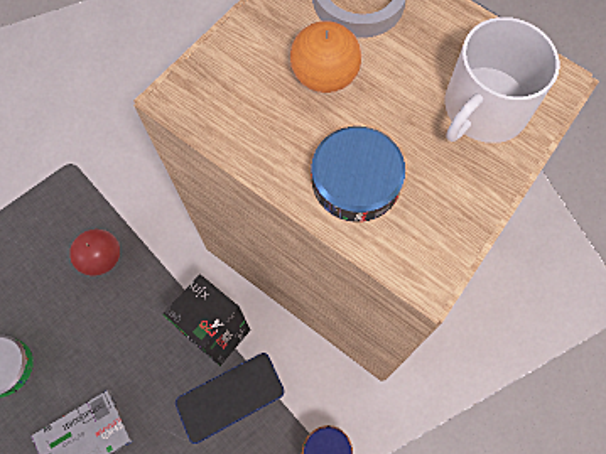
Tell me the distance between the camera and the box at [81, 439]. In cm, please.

97.3

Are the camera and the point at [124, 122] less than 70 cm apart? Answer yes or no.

no

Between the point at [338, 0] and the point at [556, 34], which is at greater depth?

point at [556, 34]

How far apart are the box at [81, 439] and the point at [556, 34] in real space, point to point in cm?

190.4

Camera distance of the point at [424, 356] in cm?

101.9

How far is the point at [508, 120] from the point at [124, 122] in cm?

78.4

